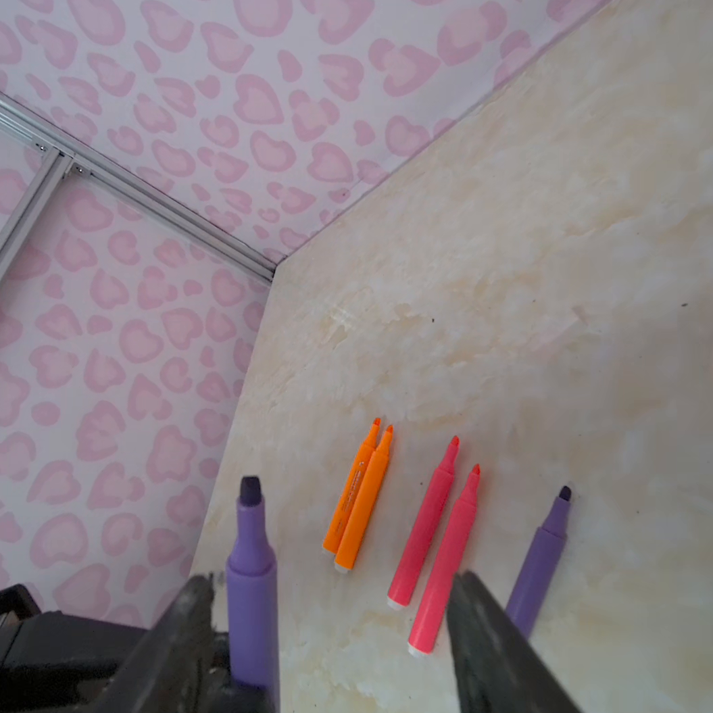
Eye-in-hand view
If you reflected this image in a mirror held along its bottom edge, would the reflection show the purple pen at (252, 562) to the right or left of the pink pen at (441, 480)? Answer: left
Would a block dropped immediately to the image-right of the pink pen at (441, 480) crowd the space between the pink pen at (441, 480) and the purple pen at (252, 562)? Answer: no
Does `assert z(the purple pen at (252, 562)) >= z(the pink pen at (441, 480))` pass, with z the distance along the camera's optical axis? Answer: no
